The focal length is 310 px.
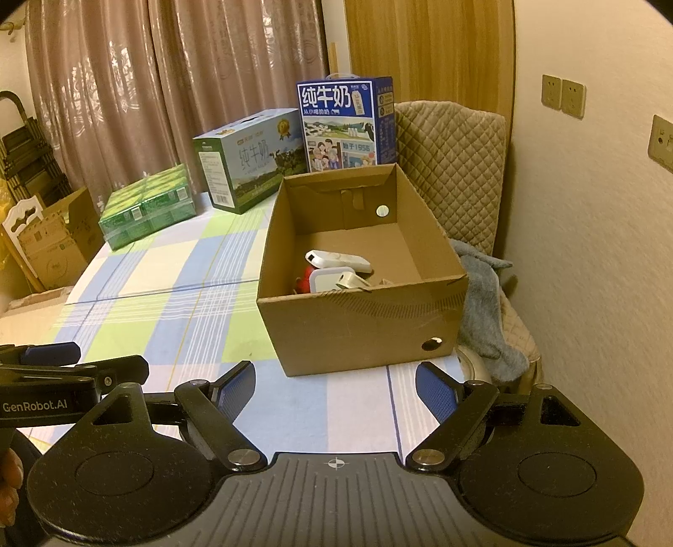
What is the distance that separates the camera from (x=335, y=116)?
0.676 m

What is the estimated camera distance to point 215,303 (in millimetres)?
508

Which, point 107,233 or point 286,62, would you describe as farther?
point 286,62

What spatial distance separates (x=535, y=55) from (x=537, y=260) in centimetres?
62.7

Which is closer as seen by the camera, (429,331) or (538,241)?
(429,331)

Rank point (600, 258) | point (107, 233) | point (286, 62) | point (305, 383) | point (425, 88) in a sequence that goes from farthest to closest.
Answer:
point (286, 62) > point (425, 88) > point (107, 233) > point (600, 258) > point (305, 383)

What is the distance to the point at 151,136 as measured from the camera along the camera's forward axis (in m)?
1.422

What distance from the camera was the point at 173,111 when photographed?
4.199 feet

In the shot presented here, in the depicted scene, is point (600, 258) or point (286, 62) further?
point (286, 62)

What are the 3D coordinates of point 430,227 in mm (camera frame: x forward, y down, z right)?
(399, -85, 125)

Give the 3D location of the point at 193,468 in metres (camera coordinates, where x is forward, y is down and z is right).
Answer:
(0.050, 0.035, -0.028)

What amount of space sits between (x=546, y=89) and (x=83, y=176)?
2.405 m

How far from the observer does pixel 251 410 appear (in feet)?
1.153

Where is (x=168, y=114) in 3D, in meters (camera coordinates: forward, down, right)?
(1.333, -0.960, -0.915)

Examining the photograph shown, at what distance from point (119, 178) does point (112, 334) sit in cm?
161.8

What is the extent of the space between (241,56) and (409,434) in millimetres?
1716

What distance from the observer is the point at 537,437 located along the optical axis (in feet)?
0.183

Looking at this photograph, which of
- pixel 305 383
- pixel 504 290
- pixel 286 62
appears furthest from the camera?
pixel 286 62

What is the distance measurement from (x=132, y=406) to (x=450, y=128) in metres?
0.917

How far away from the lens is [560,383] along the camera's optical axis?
0.732 m

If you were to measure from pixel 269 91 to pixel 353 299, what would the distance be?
150.8cm

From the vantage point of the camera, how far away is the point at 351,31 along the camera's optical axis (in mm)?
607

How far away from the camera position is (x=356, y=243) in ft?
1.923
